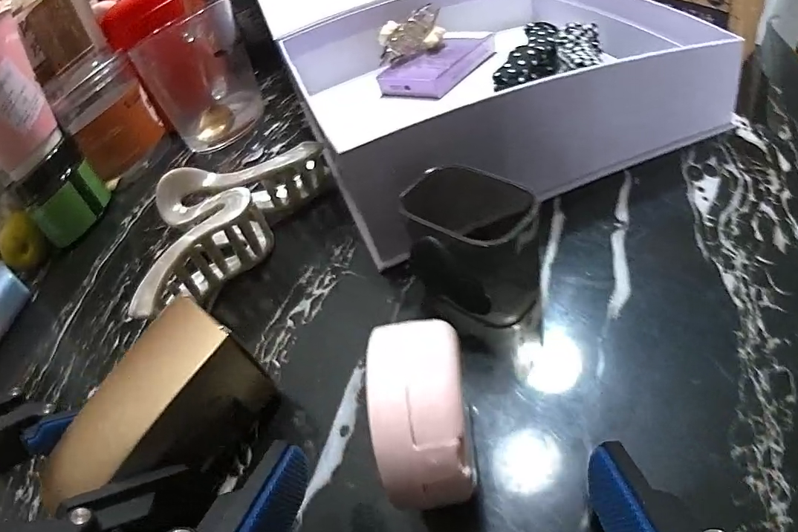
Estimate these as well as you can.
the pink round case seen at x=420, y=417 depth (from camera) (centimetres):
9.7
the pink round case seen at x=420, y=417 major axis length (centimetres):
4.7
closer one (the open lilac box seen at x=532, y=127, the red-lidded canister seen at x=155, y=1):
open lilac box
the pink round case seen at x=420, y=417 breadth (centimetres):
2.2
